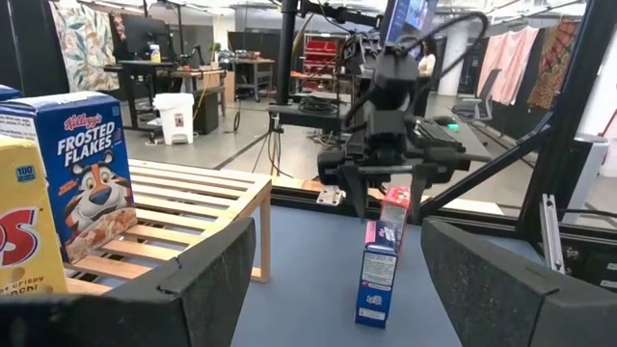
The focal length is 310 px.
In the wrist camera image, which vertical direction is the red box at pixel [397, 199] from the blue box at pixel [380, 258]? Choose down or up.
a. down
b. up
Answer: b.
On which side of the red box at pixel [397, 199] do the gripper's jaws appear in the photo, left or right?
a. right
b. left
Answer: b.
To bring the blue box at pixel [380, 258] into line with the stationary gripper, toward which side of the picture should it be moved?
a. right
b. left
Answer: b.
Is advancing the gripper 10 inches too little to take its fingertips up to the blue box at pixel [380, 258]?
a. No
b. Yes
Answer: a.
